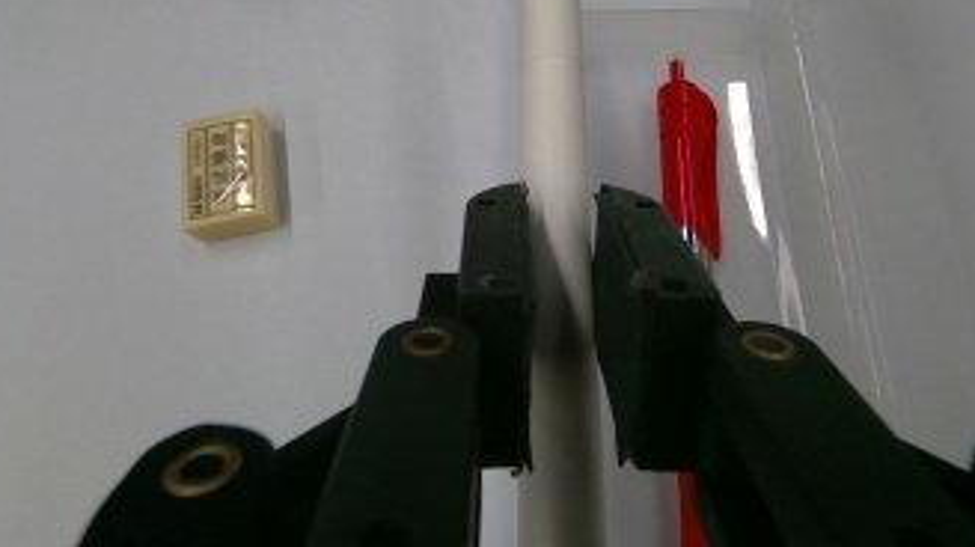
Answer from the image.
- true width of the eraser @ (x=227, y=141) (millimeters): 23
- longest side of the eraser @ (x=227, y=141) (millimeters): 34
